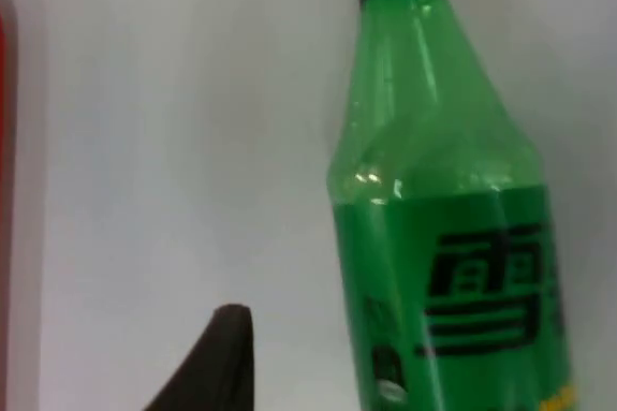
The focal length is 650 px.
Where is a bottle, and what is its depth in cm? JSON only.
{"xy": [437, 188], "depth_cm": 16.7}
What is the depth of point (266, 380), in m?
0.228
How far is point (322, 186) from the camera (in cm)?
23.0
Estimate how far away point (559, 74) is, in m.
0.224
